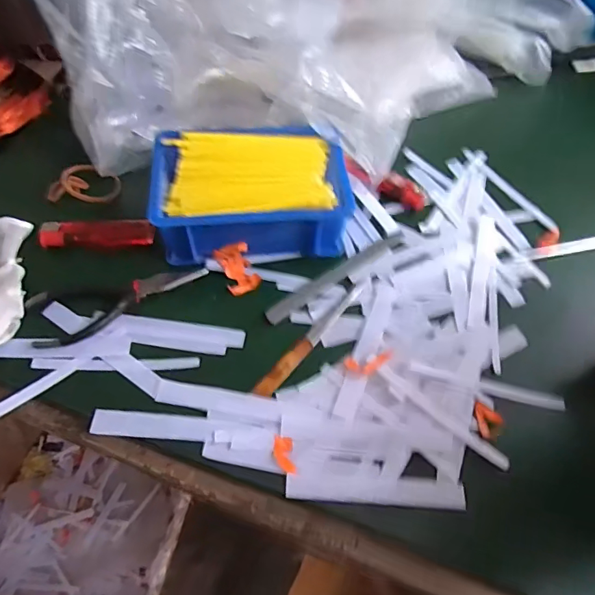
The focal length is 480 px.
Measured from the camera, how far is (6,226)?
0.344m

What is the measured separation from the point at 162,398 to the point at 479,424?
0.694 feet

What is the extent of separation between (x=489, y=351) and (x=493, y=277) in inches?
2.59

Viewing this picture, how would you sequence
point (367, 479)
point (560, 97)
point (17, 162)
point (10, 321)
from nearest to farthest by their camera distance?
point (367, 479), point (10, 321), point (17, 162), point (560, 97)

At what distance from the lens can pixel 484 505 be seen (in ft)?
1.044

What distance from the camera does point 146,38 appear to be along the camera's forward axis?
38.5 centimetres

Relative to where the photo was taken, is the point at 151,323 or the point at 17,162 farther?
the point at 17,162

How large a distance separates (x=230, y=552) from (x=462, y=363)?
738mm

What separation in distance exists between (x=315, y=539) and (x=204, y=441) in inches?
3.49

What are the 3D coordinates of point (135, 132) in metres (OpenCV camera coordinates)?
(-0.142, -0.145, 0.423)

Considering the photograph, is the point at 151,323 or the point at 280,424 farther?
the point at 151,323

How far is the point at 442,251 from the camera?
395mm

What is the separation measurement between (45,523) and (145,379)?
70.7 centimetres

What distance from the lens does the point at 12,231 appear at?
0.346 meters

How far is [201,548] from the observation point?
2.691 feet

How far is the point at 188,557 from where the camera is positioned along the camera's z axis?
79.3 cm

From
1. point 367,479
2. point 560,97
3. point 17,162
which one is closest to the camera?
point 367,479

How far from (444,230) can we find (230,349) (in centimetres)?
20.4

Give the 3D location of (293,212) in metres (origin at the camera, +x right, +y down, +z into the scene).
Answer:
(-0.003, -0.061, 0.347)

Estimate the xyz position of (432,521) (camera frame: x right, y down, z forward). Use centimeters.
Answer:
(8.6, 14.3, 30.8)

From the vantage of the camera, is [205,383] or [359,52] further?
[359,52]

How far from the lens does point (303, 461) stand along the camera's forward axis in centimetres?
30.0

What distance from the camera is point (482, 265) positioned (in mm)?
389
